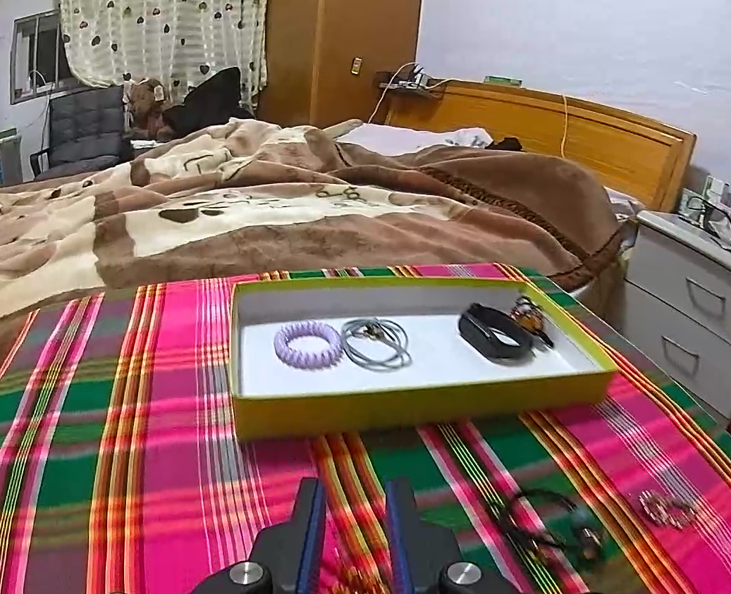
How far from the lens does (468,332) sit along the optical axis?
0.356 metres

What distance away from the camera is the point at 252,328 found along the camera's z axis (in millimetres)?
347

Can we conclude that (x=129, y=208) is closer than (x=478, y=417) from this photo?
No

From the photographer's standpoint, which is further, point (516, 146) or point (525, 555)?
point (516, 146)

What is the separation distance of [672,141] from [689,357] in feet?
2.267

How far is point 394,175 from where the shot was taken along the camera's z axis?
1136mm

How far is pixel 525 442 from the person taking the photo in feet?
0.840

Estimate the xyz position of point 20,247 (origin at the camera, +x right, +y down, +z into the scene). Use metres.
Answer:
(-0.645, -0.129, 0.627)

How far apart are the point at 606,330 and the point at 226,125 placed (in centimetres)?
137.7

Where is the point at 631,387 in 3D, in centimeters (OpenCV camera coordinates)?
(23.7, 7.0, 32.6)

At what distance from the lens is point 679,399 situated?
0.316m

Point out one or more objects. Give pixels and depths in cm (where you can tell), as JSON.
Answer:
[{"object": "small beaded charm", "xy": [530, 313], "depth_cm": 37.9}, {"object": "plaid cloth", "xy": [96, 448], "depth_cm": 21.2}, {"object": "purple spiral hair tie", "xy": [306, 343]}, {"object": "shallow yellow-rimmed box", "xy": [421, 402], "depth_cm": 25.2}, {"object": "black wristband", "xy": [494, 343], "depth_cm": 33.4}]

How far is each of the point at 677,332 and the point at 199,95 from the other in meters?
2.522

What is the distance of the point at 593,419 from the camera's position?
28.3 centimetres

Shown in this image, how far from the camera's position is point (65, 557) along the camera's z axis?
0.472ft

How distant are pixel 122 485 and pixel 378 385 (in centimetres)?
17.9

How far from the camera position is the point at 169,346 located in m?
0.315

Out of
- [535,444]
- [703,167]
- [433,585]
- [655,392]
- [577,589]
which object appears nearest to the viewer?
[433,585]
